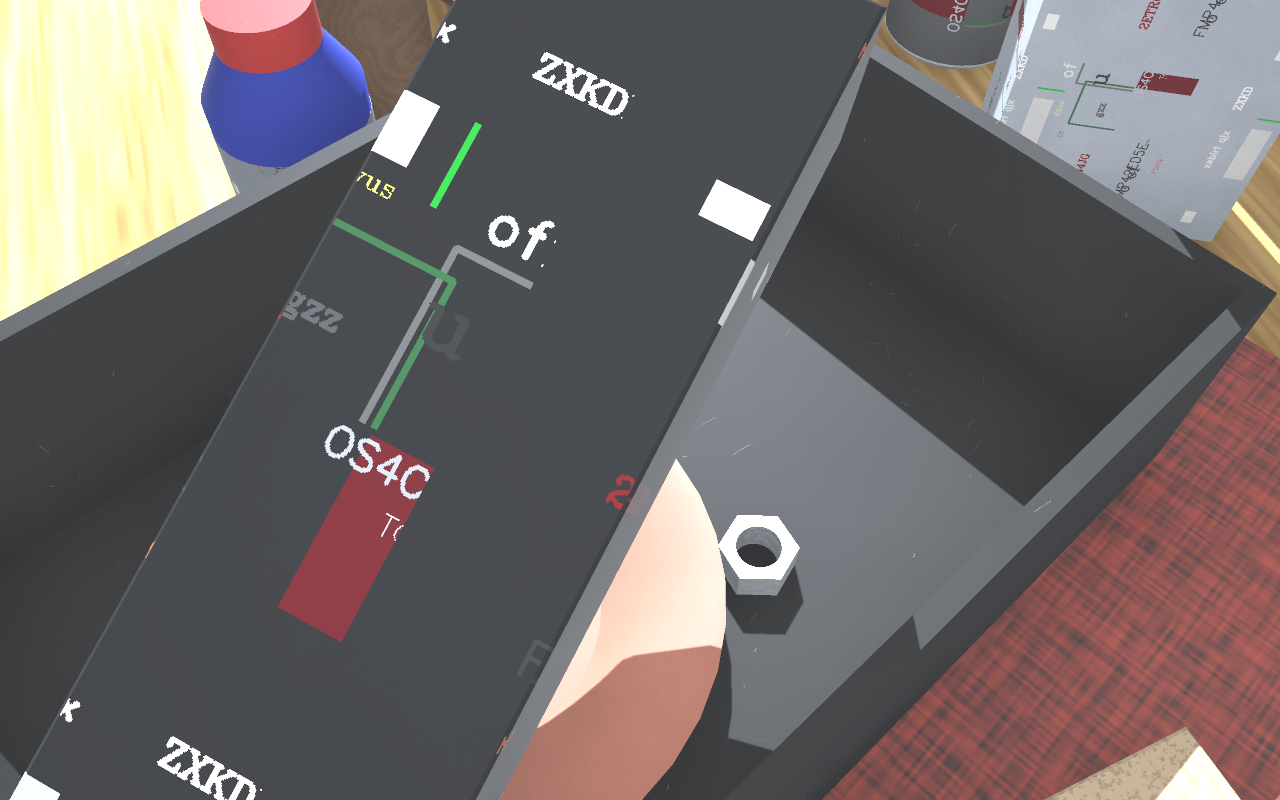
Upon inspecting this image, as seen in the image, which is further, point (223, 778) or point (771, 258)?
point (771, 258)

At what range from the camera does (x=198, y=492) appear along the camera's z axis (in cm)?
18.7

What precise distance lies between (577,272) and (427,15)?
0.751 ft

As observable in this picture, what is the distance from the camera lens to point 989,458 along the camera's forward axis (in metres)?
0.329

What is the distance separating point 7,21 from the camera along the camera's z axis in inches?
17.71

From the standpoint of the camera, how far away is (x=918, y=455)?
0.329 m

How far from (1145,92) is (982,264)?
0.249 feet

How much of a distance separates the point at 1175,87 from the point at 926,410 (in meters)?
0.126

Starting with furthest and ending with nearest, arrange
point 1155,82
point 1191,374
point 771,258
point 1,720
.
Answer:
point 1155,82 > point 1,720 > point 1191,374 > point 771,258

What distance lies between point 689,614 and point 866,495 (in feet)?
0.231

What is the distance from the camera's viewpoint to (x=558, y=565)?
182 millimetres

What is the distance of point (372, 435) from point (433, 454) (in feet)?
0.036

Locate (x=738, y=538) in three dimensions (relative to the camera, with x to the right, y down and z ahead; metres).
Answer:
(0.027, 0.038, 0.303)

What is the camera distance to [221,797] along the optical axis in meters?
0.181

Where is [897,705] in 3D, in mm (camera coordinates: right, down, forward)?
(60, 71, 257)

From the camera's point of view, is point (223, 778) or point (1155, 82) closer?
point (223, 778)

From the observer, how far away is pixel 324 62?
0.311 meters

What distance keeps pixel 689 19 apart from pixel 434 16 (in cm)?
29.4

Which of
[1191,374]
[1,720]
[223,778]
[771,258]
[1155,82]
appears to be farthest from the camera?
[1155,82]

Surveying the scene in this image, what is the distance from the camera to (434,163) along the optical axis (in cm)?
19.2

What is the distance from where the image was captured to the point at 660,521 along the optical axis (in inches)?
11.84

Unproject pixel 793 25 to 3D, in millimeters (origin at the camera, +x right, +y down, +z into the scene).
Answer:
(27, -65, 191)
